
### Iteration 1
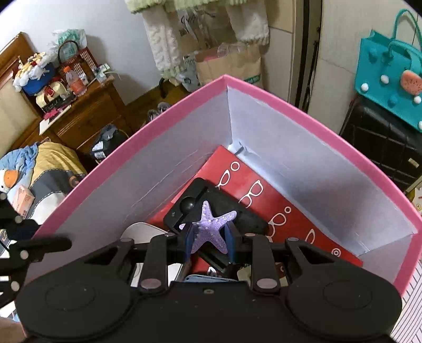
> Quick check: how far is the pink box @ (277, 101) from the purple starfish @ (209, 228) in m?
0.106 metres
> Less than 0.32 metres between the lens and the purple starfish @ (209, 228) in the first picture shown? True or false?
true
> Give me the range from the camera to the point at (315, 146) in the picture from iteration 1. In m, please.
0.128 metres

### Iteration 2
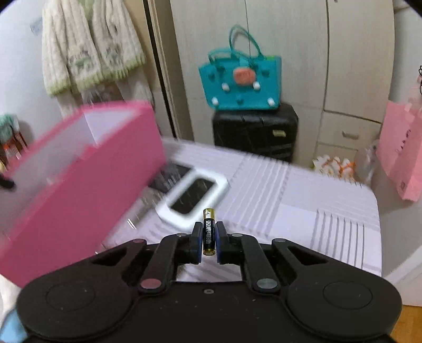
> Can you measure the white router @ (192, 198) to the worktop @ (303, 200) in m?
0.149 metres

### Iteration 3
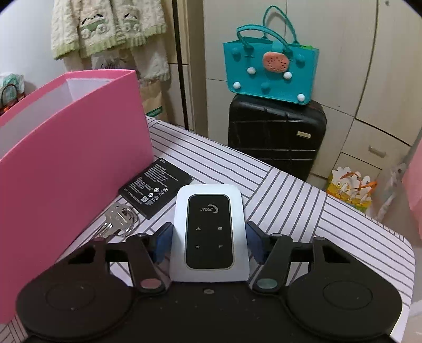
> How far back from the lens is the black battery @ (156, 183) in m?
0.197 metres
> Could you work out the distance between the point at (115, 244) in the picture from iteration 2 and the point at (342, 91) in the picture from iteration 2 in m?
0.989 metres
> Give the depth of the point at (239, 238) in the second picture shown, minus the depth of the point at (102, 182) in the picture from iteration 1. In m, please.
-0.043 metres
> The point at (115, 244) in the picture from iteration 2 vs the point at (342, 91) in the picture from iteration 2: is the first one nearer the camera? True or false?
true
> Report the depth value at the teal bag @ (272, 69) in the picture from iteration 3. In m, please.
0.509 metres
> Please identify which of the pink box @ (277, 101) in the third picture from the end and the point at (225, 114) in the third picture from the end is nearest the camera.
the pink box @ (277, 101) in the third picture from the end
